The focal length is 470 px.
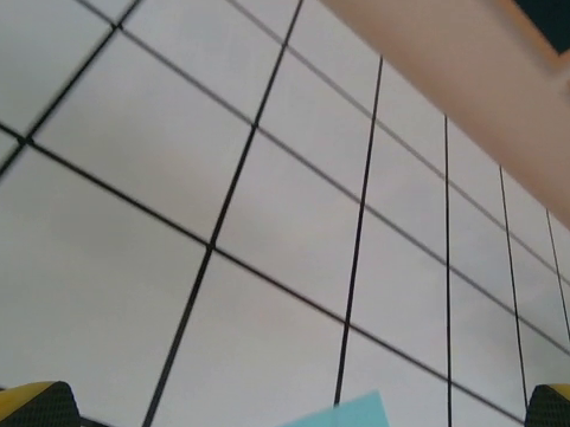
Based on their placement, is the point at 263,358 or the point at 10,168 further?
the point at 263,358

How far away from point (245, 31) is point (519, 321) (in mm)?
346

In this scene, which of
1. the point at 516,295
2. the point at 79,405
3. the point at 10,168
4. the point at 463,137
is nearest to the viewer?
the point at 79,405

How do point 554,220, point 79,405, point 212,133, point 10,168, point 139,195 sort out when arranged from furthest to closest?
point 554,220 → point 212,133 → point 139,195 → point 10,168 → point 79,405

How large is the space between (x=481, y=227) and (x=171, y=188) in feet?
1.066

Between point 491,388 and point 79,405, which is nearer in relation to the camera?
point 79,405

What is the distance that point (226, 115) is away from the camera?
30.2 cm

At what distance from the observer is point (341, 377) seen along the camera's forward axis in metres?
0.266

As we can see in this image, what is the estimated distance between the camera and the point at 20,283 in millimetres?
188

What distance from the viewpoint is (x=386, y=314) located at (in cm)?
31.4

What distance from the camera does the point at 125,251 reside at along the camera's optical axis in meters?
0.220

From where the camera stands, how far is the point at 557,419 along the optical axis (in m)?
0.081

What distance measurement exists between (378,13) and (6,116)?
14.28 inches

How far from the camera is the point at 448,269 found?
0.384 meters

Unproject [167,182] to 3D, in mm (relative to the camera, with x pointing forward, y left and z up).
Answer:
(252, 62, 16)

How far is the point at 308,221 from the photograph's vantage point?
30.6 centimetres

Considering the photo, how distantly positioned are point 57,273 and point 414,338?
230 millimetres

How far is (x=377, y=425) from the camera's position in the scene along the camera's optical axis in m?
0.267

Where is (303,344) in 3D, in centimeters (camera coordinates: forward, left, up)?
(26.0, -1.1, -7.4)

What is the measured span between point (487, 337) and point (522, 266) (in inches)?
5.12

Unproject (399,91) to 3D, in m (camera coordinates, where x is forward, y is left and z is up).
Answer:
(0.466, -0.114, 0.121)

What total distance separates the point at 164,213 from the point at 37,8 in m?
0.127

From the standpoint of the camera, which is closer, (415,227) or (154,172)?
(154,172)
